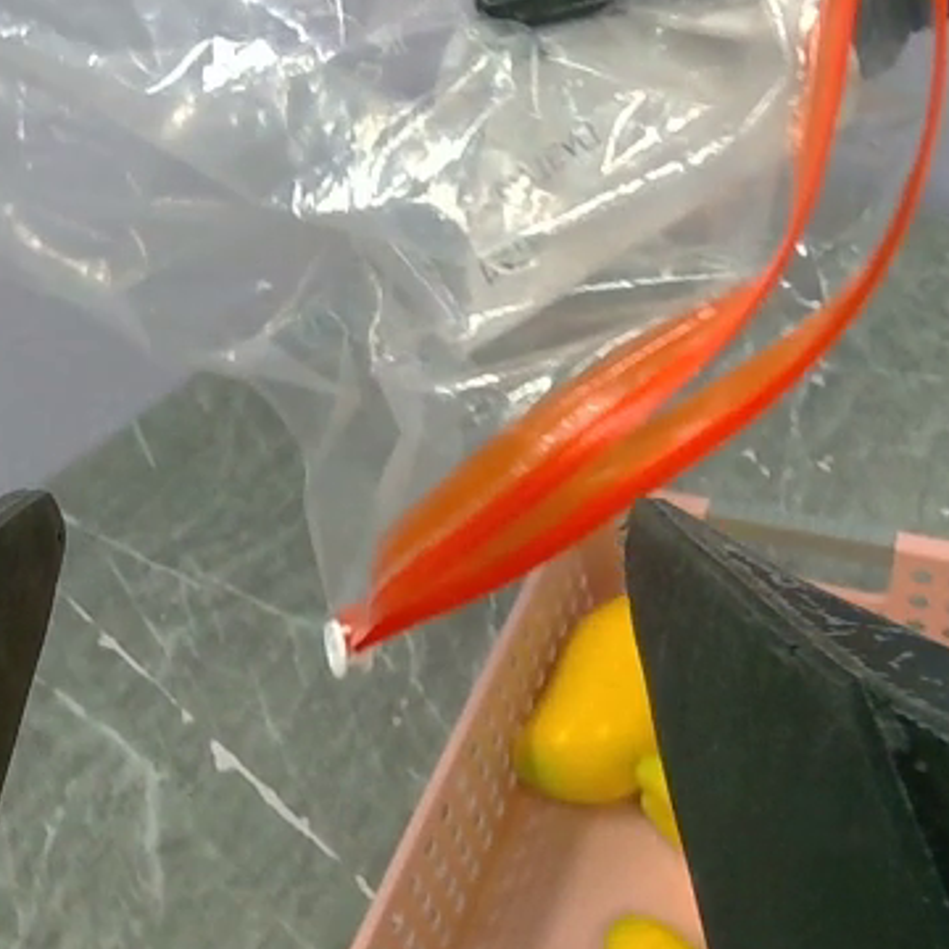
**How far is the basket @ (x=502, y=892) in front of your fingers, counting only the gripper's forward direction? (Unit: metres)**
For the fingertips to be even with the basket @ (x=502, y=892), the arm must advance 0.041m.

